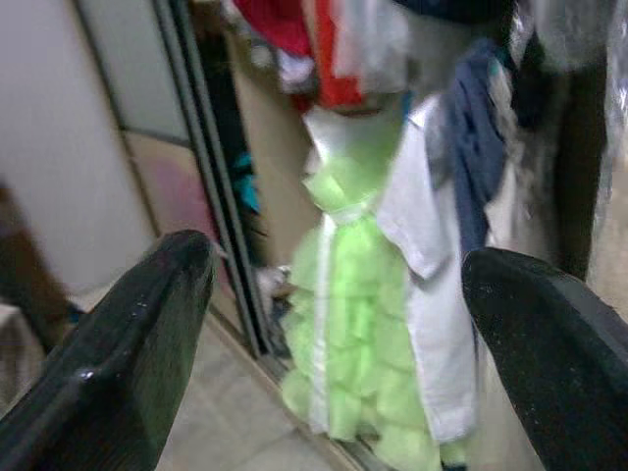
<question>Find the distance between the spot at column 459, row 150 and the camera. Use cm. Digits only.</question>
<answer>49.0</answer>
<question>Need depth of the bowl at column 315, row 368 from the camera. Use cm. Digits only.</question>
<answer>No bowl visible</answer>
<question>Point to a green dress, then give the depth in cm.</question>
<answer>column 357, row 323, 73.1 centimeters</answer>
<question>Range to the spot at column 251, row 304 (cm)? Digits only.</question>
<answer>106.3</answer>
